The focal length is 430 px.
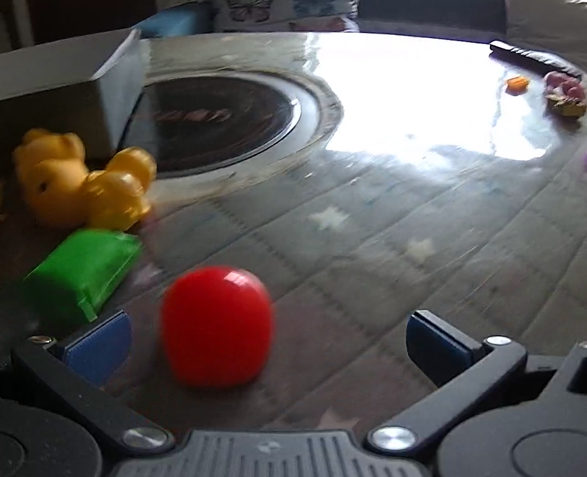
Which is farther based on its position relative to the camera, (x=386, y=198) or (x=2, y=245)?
(x=386, y=198)

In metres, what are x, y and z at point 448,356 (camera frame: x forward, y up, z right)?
(0.098, -0.030, 0.039)

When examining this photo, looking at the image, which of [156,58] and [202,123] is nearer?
[202,123]

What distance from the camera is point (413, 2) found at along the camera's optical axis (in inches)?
64.34

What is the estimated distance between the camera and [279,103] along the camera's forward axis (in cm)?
47.0

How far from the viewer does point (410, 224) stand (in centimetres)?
28.7

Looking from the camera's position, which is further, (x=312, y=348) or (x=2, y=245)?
(x=2, y=245)

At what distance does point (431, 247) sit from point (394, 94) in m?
0.336

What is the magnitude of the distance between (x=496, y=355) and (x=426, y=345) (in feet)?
0.097

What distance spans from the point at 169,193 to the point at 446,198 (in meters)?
0.212

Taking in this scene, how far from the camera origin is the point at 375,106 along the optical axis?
0.492 m

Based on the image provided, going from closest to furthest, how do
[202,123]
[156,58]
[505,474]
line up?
[505,474]
[202,123]
[156,58]

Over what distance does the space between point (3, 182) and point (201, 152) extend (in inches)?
6.92

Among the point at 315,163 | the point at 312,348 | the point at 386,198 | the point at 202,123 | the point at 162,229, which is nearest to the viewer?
the point at 312,348

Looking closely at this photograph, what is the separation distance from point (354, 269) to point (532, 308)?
0.114 meters

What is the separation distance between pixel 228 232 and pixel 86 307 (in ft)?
0.342

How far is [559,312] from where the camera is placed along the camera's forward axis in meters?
0.221

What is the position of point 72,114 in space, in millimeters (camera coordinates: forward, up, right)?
(291, 96, -173)

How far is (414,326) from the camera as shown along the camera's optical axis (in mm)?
119

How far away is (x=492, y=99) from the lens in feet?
1.754

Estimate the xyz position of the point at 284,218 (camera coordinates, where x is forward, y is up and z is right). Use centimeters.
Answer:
(28.2, 1.3, -0.6)

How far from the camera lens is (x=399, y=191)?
32.3cm

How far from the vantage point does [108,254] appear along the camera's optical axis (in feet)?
0.691
